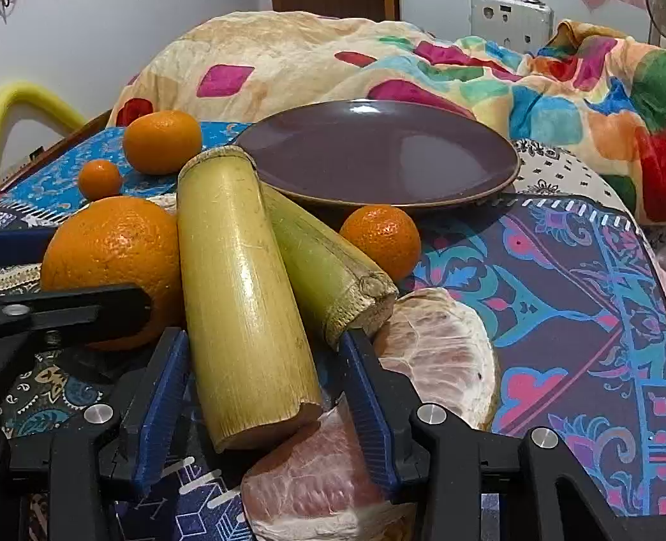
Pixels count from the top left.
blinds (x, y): not found
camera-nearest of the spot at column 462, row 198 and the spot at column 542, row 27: the spot at column 462, row 198
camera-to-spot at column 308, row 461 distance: 0.103 m
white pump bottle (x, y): not visible
